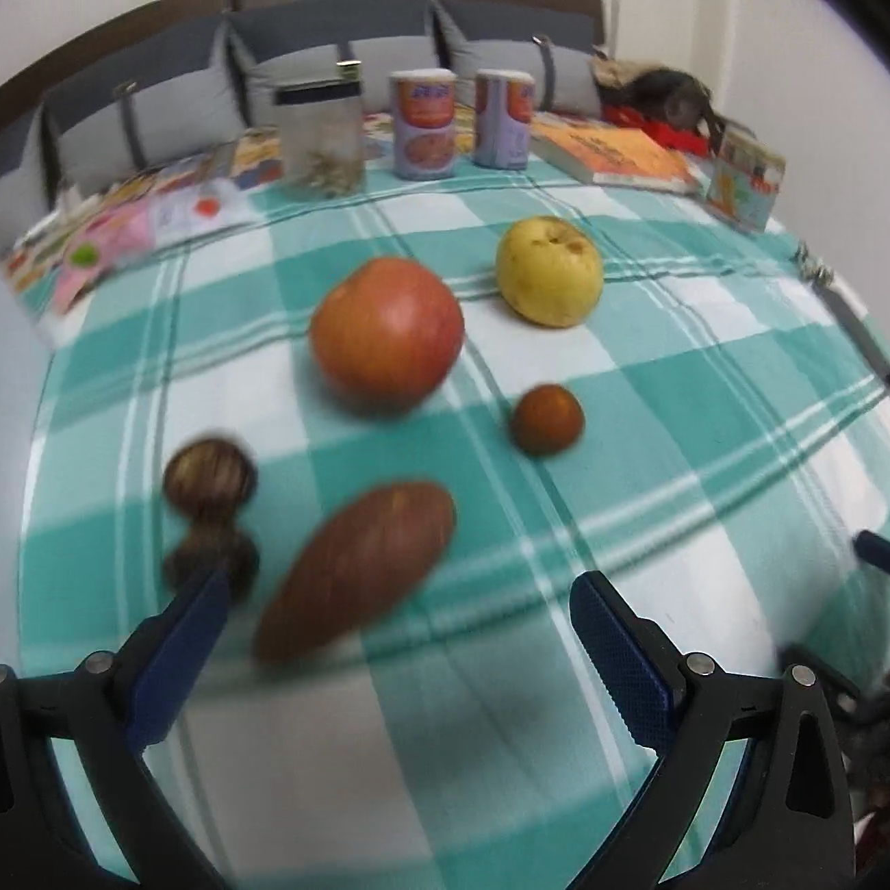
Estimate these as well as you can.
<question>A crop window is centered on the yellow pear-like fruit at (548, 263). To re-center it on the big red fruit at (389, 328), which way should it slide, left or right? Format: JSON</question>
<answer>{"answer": "left"}</answer>
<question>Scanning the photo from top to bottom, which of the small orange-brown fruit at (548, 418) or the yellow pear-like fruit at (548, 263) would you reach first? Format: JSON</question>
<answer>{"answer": "the yellow pear-like fruit"}</answer>
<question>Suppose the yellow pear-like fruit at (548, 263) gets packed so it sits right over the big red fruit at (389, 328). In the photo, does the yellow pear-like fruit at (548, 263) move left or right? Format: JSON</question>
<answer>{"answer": "left"}</answer>
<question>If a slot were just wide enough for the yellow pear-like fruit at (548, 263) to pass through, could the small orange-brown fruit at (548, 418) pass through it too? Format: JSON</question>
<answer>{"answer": "yes"}</answer>
